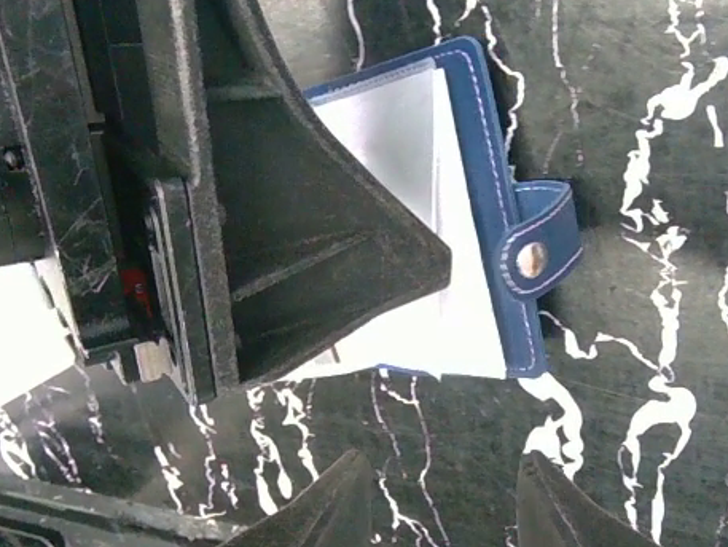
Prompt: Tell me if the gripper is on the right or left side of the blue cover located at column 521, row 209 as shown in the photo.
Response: left

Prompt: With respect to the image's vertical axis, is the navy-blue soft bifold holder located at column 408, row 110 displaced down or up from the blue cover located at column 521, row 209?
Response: up

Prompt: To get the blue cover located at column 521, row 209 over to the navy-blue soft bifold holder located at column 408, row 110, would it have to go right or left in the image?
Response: left

